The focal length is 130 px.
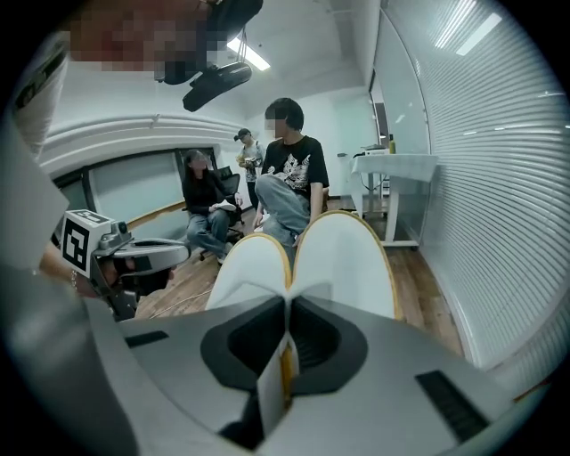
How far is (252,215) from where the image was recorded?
304.8 cm

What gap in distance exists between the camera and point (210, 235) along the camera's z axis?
1.028 metres

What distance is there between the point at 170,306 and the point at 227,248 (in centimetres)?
71.2

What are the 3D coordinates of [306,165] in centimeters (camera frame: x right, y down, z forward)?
(12.2, -37.4, 74.8)

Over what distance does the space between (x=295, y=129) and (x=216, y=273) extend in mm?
1322

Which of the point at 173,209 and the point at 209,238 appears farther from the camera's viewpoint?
the point at 173,209

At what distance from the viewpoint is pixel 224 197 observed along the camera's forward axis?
1.303 m

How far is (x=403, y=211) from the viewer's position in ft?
4.208

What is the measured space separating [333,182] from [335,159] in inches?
18.57

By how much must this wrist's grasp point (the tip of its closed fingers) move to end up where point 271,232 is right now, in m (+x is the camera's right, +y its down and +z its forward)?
(-0.063, -0.037, 0.525)

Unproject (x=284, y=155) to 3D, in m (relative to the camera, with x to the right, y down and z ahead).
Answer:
(-0.010, -0.461, 0.788)

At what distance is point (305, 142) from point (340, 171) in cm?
223.0

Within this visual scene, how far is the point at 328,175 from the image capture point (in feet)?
8.948

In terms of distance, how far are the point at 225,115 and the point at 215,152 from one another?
91.7 cm

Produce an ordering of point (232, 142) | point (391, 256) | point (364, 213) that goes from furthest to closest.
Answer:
point (232, 142)
point (364, 213)
point (391, 256)

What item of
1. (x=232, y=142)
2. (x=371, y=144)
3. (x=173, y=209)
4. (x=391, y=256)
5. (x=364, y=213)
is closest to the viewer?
(x=391, y=256)

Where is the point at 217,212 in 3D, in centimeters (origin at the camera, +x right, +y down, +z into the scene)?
(-58.8, -14.0, 108.6)

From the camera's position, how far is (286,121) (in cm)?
64.9

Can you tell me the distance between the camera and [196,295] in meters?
0.918

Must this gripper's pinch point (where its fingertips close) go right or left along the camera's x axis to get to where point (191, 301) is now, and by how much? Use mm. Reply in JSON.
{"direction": "left", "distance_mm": 742}

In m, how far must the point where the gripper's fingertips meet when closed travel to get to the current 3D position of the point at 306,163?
0.783

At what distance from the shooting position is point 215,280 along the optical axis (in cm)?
106.5

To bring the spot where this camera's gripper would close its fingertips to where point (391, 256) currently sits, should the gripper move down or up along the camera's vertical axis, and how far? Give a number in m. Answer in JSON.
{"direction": "down", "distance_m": 0.176}

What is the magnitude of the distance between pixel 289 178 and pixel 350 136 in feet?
7.858

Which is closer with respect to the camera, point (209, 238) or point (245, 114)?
point (209, 238)

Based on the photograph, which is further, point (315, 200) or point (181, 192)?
point (181, 192)

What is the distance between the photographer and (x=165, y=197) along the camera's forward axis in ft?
6.303
